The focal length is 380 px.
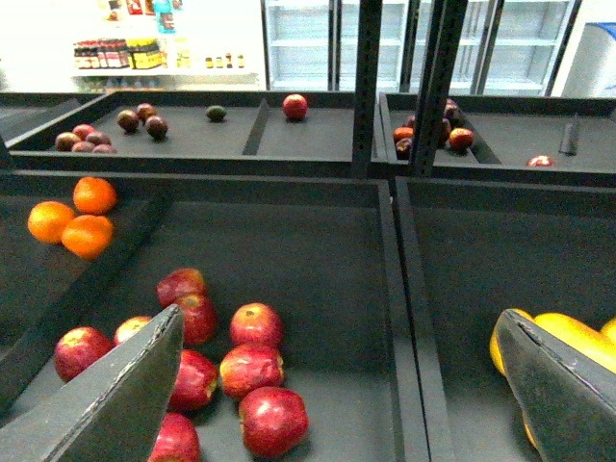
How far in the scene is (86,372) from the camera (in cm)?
7.1

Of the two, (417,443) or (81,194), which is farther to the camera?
(81,194)

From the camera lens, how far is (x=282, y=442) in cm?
42.8

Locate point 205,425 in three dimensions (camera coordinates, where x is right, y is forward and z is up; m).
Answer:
(-0.128, 0.473, -0.237)

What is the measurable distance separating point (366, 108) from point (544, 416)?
895 millimetres

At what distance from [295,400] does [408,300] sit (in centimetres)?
26.8

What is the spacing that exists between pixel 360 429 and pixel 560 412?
0.455 meters

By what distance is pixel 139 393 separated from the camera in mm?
78

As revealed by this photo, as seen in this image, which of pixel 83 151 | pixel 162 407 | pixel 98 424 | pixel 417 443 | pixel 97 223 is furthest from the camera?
pixel 83 151

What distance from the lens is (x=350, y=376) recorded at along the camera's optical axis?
21.53 inches

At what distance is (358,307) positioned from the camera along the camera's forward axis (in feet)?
2.185

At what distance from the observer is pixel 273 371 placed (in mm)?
503

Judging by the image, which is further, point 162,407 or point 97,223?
point 97,223

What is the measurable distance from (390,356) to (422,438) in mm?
132

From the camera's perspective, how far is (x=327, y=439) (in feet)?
1.561

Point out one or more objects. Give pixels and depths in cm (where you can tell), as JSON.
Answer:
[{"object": "oranges", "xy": [77, 220], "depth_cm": 77.5}, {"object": "small dark green avocado", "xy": [217, 115]}]

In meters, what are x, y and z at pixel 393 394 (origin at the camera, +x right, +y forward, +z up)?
(0.111, 0.500, -0.208)

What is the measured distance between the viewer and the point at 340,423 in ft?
1.614
